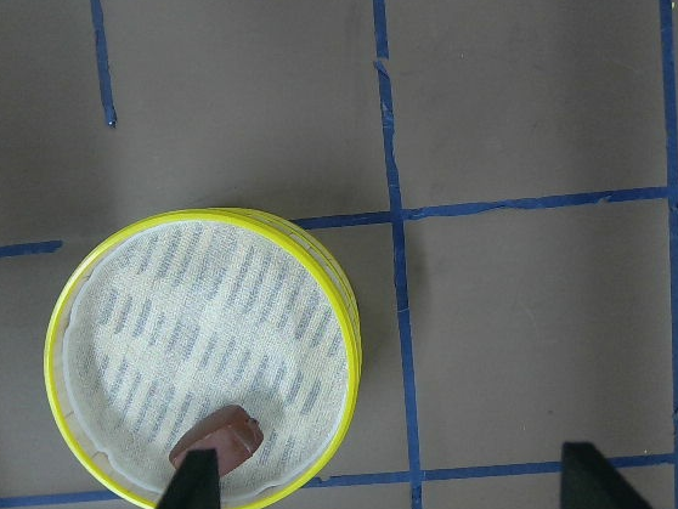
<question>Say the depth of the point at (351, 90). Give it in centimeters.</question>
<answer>47.7</answer>
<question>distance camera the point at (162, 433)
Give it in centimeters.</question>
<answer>43.1</answer>
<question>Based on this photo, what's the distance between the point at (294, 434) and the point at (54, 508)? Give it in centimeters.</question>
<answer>28.7</answer>
